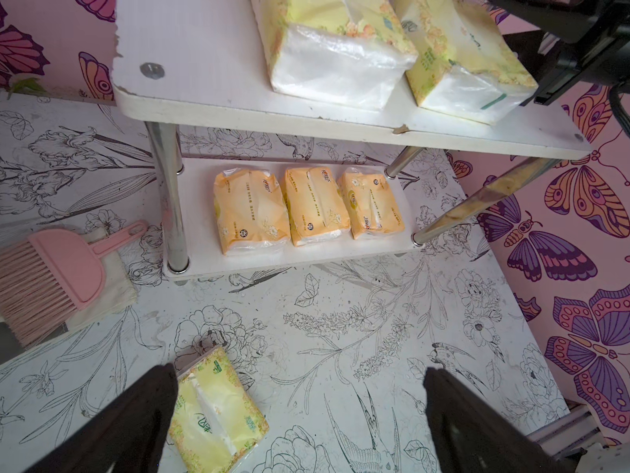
### Are my finger tips less than 10 inches off from the cream cloth at column 116, row 285? True or false?
false

### How far back from the lens is the pink plastic hand brush at column 54, row 269? (in inches)
Its depth is about 14.3 inches.

### My fingers vs the pink plastic hand brush at column 54, row 269: how far apart, left to right? (in inches)
Roughly 13.4 inches to the left for the pink plastic hand brush at column 54, row 269.

